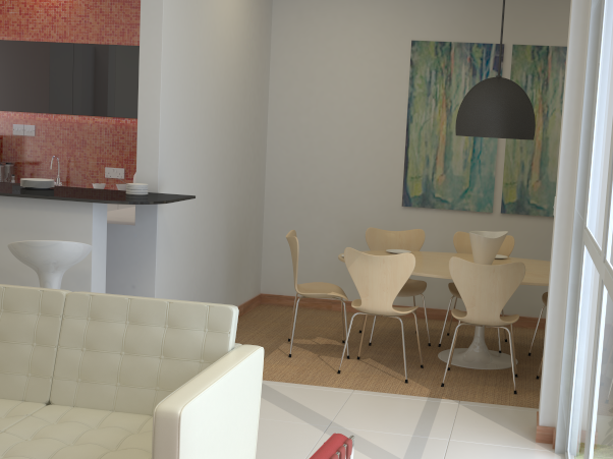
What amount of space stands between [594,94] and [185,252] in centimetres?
329

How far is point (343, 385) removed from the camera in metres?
6.07

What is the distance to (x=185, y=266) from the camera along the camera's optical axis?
6.75 m

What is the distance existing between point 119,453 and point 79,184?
586cm

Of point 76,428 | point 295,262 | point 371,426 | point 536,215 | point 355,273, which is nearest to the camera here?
point 76,428

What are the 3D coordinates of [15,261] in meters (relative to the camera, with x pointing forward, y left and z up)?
(5.75, 1.79, -0.20)

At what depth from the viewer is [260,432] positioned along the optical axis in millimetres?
5084

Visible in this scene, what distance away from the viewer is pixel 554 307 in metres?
4.95

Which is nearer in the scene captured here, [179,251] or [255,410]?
[255,410]

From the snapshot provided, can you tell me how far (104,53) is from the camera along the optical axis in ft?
27.7

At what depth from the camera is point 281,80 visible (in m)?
8.42

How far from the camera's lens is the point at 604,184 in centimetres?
375

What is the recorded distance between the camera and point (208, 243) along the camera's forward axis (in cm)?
717

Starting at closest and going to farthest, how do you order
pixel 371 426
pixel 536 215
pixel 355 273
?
pixel 371 426 → pixel 355 273 → pixel 536 215

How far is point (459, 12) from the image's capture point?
7.95 m

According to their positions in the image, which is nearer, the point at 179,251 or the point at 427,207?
the point at 179,251

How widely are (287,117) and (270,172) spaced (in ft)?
1.77

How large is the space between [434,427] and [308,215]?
3570 millimetres

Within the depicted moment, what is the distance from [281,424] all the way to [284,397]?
0.53m

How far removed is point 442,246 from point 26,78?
4.18 m

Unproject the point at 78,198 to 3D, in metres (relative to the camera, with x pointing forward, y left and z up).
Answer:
(5.49, 1.35, 0.18)

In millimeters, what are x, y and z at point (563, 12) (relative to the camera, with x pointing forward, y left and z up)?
(7733, -2246, 1897)

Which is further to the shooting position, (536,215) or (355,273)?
(536,215)
